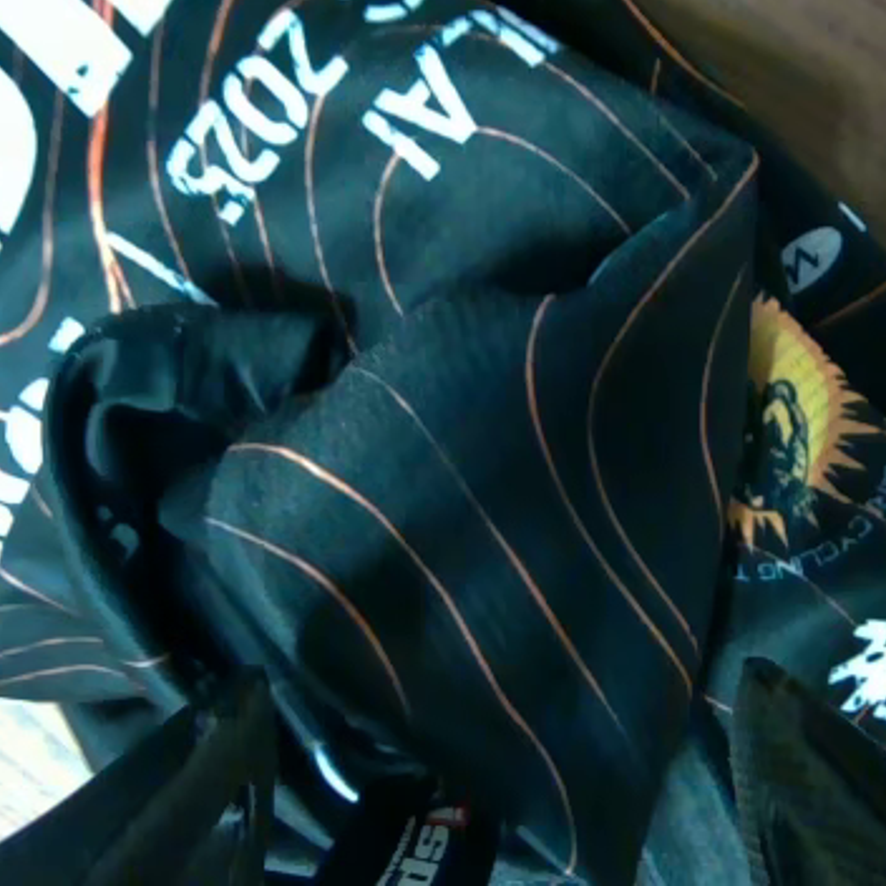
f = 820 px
1. Tell me the end-effector-frame translation to the yellow sun emblem at x=804, y=406. Measure in inches.
1.7 right / 1.0 up / 1.4 forward
